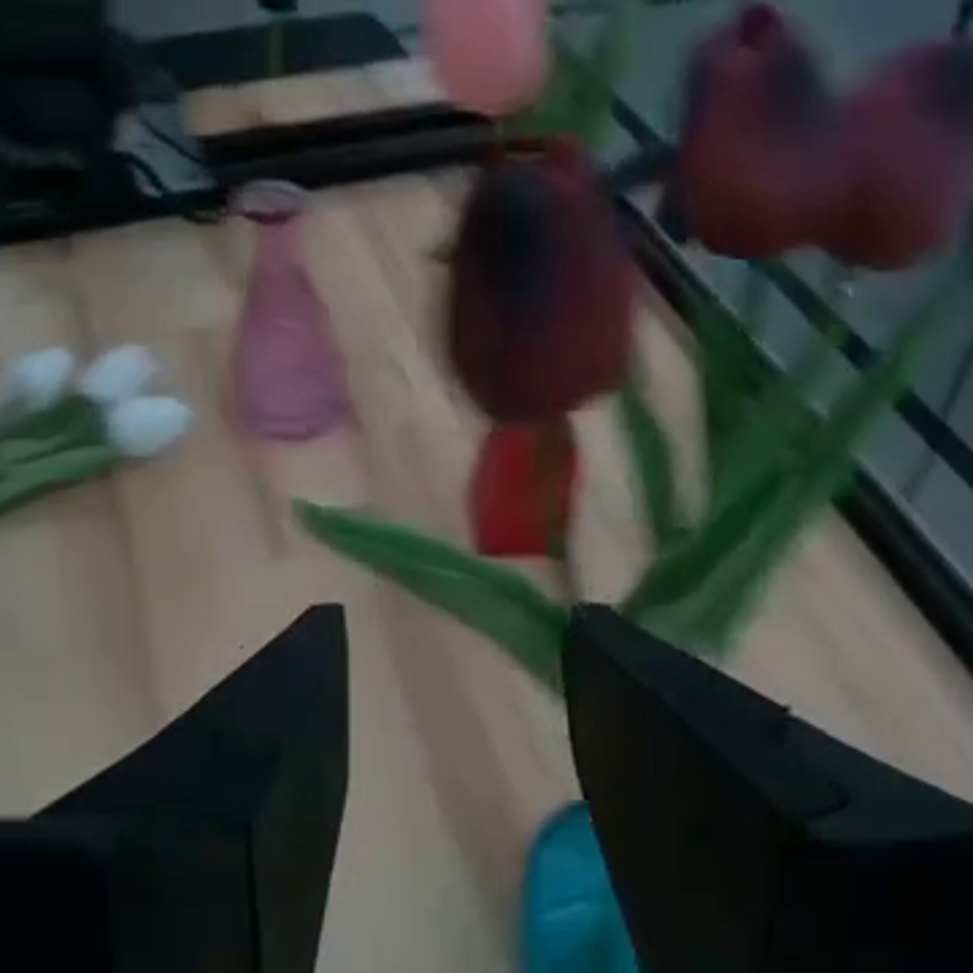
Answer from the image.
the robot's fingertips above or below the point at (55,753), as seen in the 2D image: above
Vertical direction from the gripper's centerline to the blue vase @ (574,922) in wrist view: down
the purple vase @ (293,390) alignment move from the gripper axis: left 6.2 cm and down 6.7 cm
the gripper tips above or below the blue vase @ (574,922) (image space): above
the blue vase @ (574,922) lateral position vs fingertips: right 5.9 cm
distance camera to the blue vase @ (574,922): 31.7 cm
